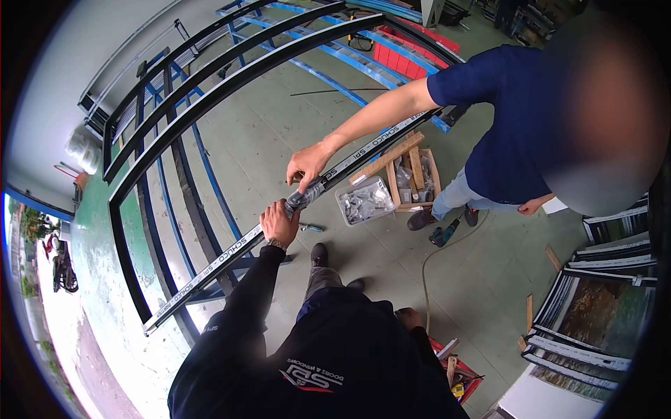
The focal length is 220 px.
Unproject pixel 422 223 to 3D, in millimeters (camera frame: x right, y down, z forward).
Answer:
(588, 84, 1404)

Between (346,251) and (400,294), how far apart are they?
1.560 feet

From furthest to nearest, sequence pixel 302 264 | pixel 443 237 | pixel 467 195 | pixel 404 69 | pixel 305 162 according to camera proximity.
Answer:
pixel 404 69 → pixel 302 264 → pixel 443 237 → pixel 467 195 → pixel 305 162

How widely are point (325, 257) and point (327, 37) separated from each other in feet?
4.288

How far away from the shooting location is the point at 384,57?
174.8 cm

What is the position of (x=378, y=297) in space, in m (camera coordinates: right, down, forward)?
(0.281, 0.580, 1.351)

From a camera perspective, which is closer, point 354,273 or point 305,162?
point 305,162

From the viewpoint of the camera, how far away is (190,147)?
1639 mm

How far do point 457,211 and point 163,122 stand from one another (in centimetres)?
199.8

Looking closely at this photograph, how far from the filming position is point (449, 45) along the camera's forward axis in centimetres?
136.8

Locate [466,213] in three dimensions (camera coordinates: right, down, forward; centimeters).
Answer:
(97.3, 1.6, 140.8)

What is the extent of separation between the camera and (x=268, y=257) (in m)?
0.486

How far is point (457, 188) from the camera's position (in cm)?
84.1

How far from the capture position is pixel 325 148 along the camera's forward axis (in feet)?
1.636

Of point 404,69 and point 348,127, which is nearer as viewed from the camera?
point 348,127

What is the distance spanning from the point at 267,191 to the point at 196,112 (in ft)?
2.628

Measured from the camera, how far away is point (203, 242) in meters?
0.659

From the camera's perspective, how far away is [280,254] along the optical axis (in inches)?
20.18

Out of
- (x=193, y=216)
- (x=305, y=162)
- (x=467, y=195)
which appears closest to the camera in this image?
(x=305, y=162)

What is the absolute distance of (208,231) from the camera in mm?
682

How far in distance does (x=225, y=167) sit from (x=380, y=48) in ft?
6.069

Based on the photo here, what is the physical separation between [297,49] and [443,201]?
3.657ft

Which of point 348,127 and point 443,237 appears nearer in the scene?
point 348,127
